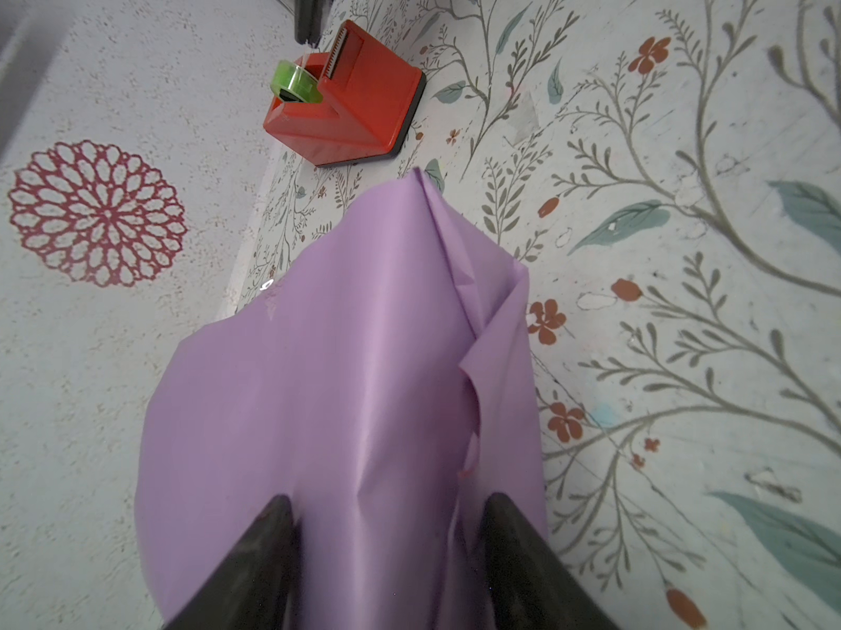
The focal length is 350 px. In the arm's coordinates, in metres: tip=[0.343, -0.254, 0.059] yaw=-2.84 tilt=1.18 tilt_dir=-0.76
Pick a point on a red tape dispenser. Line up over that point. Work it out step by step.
Red tape dispenser: at (355, 127)
Where the gripper would land: (391, 515)
Offset right in the picture ≈ -0.063 m
Offset up in the picture ≈ 0.228 m
Picture right, in the arm's axes = (cos(yaw), sin(yaw)) = (cos(-2.84), sin(-2.84)) = (-0.955, -0.297)
Picture up, in the arm's axes = (-sin(yaw), cos(yaw)) = (0.297, -0.955)
Move = offset right * picture right + offset up * picture up = -0.063 * (-0.955, -0.297) + 0.228 * (0.297, -0.955) = (0.128, -0.199) m
New position = tip + move = (0.343, -0.254) + (0.128, -0.199) = (0.471, -0.453) m
Distance to move = sqrt(0.128^2 + (-0.199)^2) = 0.237 m
Lined up before the move (within 0.02 m)? 0.237 >= 0.02, so no
